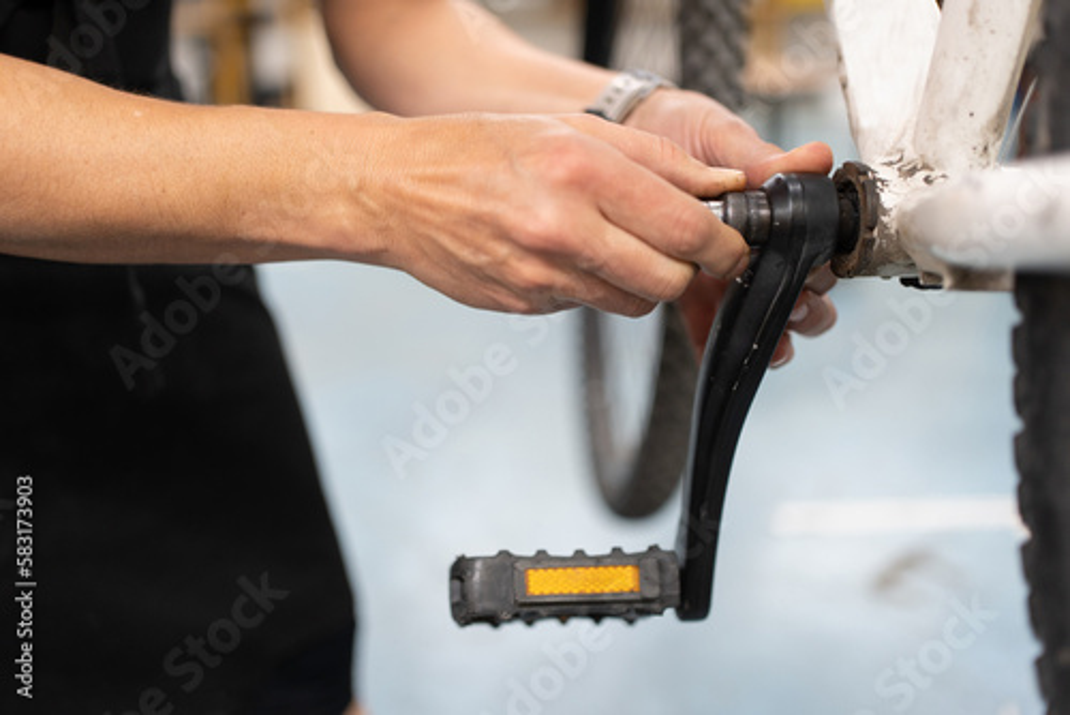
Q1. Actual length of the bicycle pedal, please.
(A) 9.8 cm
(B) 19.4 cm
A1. A

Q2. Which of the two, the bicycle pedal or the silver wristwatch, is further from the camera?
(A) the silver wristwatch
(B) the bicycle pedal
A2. A

